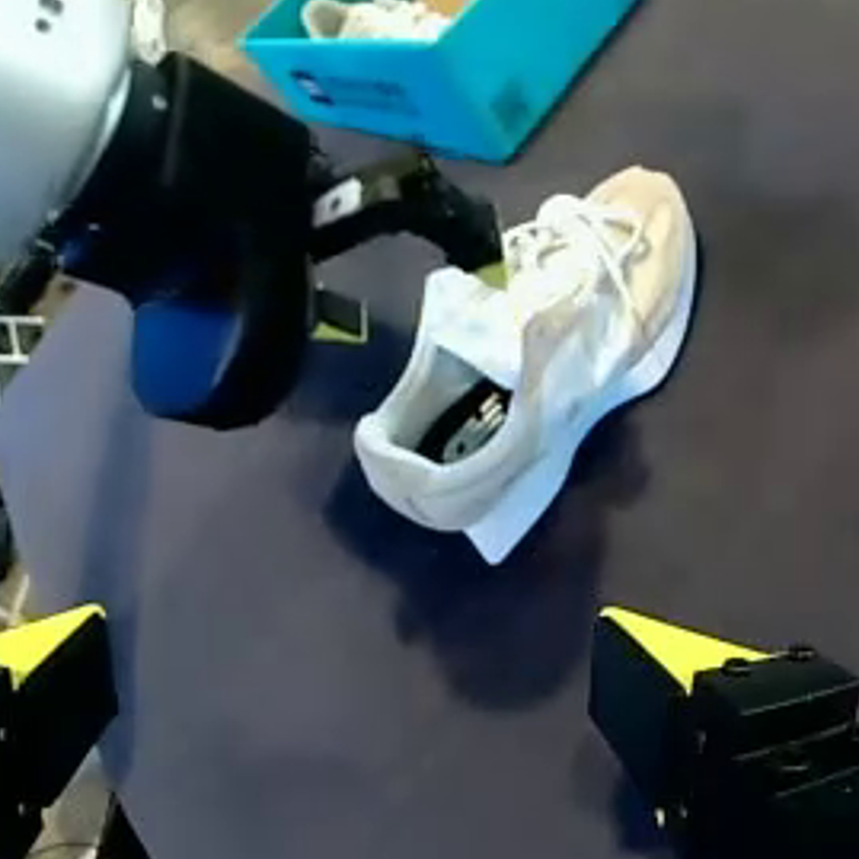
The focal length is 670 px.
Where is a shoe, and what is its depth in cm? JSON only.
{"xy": [518, 365], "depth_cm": 34.2}
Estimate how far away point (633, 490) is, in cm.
37.6
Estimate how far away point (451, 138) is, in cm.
60.4
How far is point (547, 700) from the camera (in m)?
0.342
